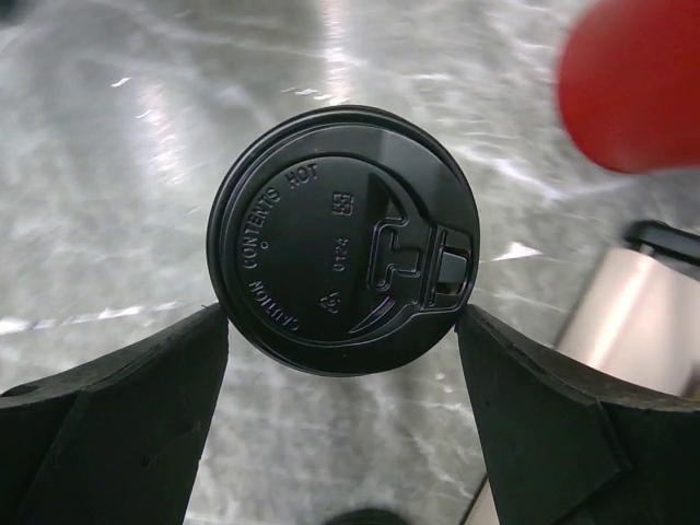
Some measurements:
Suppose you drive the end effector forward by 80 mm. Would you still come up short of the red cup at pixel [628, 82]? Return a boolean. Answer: true
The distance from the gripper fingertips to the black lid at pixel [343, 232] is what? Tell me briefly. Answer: 32 mm in a straight line.
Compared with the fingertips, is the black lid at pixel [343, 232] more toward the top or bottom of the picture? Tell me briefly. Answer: The black lid at pixel [343, 232] is closer to the top edge than the fingertips.
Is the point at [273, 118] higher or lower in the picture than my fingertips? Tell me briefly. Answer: The point at [273, 118] is higher in the picture.
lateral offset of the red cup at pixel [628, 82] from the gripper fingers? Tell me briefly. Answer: 128 mm right.
